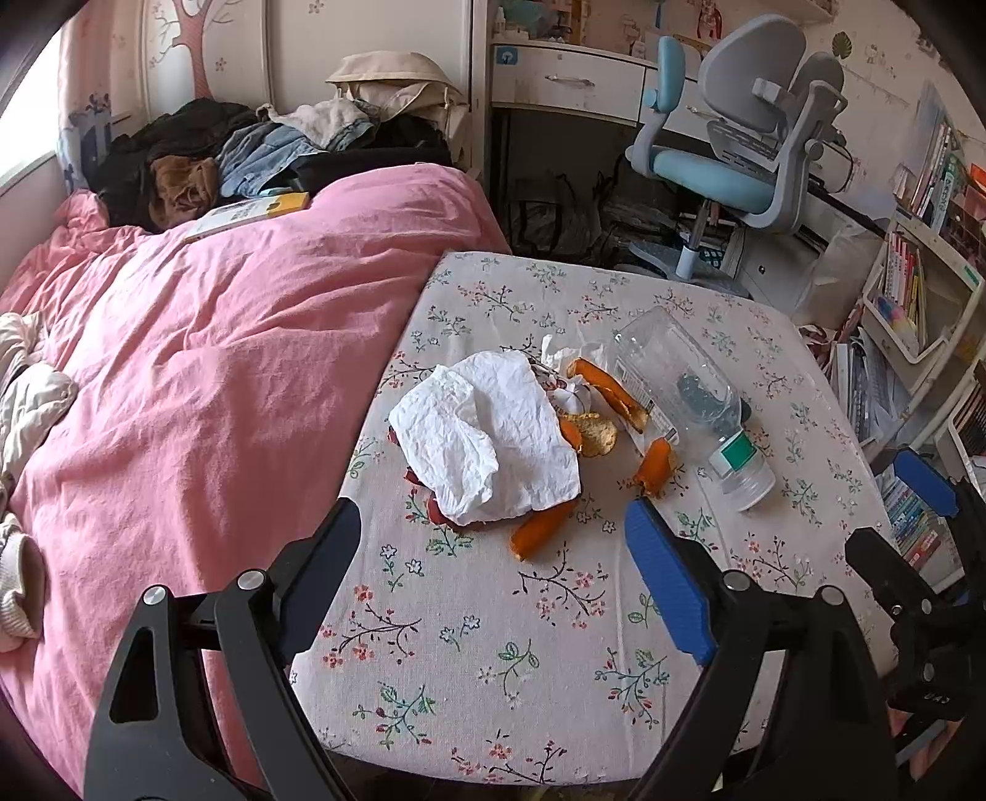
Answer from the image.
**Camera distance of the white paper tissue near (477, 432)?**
It's roughly 7.9 in from the lens.

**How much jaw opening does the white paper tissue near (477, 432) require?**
About 3.5 in.

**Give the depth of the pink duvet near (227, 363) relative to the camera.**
9.2 in from the camera.

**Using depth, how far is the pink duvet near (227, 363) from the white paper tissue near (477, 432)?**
Roughly 7.8 in.

